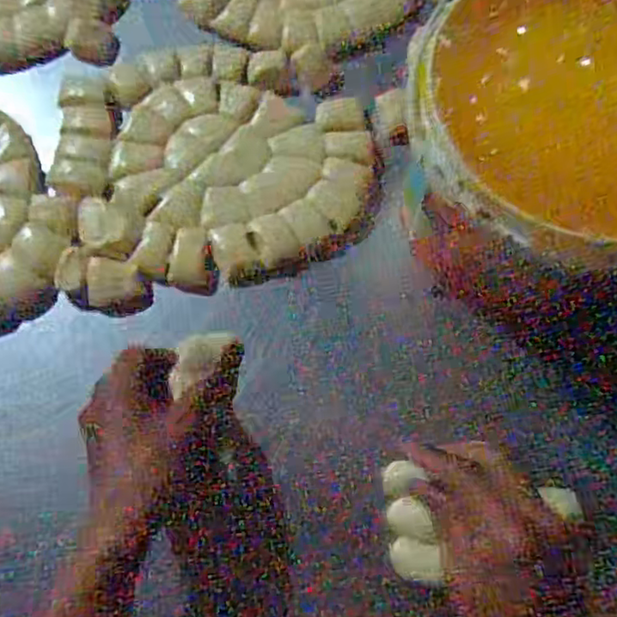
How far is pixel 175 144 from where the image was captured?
538 mm

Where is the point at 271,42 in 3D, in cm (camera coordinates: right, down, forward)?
(-3.3, -24.1, 56.8)

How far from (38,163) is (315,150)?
23.5 cm

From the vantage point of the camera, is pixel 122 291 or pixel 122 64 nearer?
pixel 122 291

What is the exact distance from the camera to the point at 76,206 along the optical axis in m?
0.519

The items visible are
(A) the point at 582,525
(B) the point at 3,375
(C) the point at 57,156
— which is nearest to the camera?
(A) the point at 582,525

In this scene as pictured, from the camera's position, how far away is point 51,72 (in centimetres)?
55.3

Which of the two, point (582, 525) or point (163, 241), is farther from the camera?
point (163, 241)

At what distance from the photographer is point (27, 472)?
1.503 feet

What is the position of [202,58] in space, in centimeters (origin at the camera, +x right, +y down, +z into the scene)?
(-9.5, -22.3, 56.0)

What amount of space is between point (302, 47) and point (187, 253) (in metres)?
0.219

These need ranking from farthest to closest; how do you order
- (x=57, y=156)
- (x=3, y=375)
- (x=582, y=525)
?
(x=57, y=156) → (x=3, y=375) → (x=582, y=525)

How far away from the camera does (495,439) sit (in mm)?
369

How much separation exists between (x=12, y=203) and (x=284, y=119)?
239mm

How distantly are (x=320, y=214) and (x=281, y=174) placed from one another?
0.166ft

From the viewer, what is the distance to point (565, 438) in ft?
1.139

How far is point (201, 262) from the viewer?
1.695ft

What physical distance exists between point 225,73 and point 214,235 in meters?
0.154

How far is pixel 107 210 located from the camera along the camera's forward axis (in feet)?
1.699

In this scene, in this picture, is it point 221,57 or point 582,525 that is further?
point 221,57

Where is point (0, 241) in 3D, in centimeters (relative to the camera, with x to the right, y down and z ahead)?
(-24.8, -5.4, 50.5)

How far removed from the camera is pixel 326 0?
0.583 meters

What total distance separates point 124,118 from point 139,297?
0.529 feet
